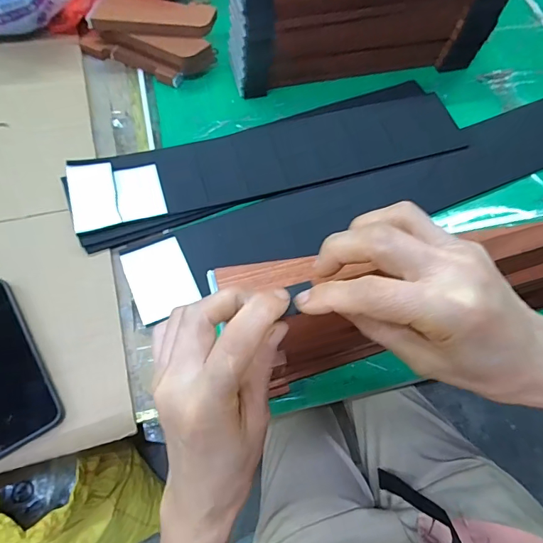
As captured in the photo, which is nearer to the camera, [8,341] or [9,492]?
[8,341]

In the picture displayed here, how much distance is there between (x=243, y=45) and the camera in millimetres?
504

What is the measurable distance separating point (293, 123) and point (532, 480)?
1.08 m

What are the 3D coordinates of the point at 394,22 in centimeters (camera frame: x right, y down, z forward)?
(16.6, -33.7, 55.5)

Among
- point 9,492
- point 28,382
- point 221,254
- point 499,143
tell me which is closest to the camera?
point 28,382

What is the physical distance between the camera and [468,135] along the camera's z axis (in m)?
0.54

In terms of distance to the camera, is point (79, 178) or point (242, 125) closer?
point (79, 178)

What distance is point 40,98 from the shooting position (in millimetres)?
543

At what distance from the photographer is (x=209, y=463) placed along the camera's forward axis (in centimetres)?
19.3

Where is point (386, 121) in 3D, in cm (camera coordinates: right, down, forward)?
(14.9, -19.3, 53.0)

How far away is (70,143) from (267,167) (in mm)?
253

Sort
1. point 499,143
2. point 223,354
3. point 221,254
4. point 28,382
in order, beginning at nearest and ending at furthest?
point 223,354, point 28,382, point 221,254, point 499,143

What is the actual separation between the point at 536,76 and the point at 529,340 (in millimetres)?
604

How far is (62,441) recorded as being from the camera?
36.5 centimetres

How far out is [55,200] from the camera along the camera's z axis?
19.19 inches

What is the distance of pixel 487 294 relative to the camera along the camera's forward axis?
178 millimetres

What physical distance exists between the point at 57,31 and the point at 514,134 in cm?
66.2

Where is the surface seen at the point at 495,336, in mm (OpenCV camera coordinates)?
(95, 28, 174)

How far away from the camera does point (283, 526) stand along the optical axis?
0.48m

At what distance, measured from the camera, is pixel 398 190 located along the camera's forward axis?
0.50m

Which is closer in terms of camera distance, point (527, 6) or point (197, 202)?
point (197, 202)

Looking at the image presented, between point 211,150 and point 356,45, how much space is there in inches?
10.62

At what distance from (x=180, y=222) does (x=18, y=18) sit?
0.37 metres
